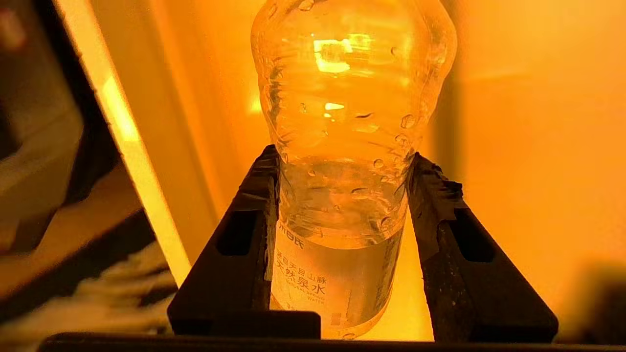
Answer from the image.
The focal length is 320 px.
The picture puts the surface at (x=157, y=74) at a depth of 9 in.
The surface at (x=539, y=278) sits 8 in from the camera.
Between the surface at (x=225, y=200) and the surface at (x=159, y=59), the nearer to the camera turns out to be the surface at (x=159, y=59).
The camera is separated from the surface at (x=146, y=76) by 8 in.
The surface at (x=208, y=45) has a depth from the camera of 10 in.
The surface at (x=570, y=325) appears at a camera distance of 9 in.
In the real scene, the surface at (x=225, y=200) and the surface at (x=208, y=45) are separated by 5 in, point to point.
